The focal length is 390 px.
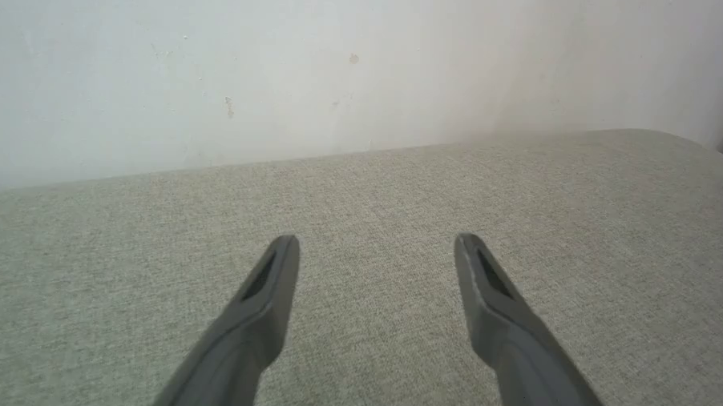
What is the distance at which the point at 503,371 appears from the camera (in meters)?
0.072

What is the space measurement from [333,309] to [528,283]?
0.097 meters

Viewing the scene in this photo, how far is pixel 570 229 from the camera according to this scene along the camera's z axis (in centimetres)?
23.0

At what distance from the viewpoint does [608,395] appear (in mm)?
138

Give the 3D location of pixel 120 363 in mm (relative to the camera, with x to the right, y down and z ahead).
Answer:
(-85, 57, 141)

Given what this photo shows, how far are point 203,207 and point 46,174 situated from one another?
24.6cm

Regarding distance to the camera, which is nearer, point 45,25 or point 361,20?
point 45,25

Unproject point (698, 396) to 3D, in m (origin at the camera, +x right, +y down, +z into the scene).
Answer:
(0.135, 0.078, 0.139)

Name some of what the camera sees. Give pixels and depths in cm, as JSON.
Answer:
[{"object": "pale scuffed wall", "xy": [281, 30], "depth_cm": 36.9}]

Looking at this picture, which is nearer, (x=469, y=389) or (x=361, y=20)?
(x=469, y=389)

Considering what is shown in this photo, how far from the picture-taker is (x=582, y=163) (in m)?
0.317

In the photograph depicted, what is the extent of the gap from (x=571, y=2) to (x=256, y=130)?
401mm

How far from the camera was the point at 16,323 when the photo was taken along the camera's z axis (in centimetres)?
15.4

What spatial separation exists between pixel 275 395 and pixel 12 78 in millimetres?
353

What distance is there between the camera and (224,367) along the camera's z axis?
0.068 metres

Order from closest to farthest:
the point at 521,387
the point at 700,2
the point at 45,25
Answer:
the point at 521,387 < the point at 45,25 < the point at 700,2

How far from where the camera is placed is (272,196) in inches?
9.71

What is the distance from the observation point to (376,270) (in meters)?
0.190
